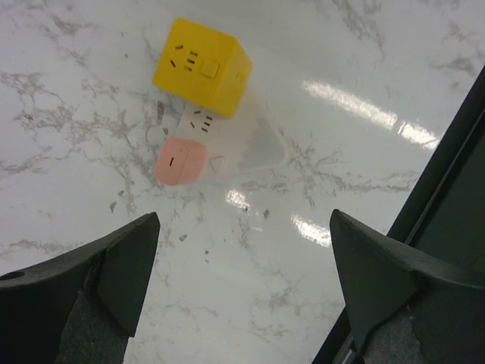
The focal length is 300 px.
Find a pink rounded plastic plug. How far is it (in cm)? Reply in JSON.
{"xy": [183, 157], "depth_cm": 26.6}
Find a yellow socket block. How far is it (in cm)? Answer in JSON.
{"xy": [204, 67], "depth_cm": 23.5}
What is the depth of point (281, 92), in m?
0.327
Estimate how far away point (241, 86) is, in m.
0.276
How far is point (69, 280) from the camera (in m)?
0.075
